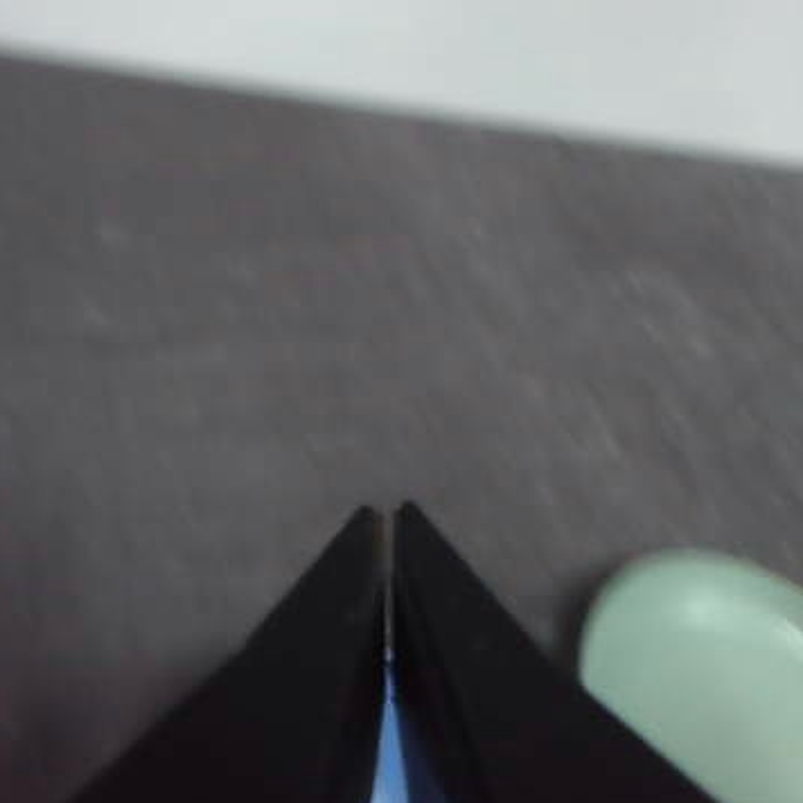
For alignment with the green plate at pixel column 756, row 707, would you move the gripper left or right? Right, judging by the image.
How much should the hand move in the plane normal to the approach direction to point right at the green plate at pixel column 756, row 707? It's 17.7 centimeters to the right and 29.2 centimeters down.
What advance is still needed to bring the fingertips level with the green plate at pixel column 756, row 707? 29.1 centimeters ahead.
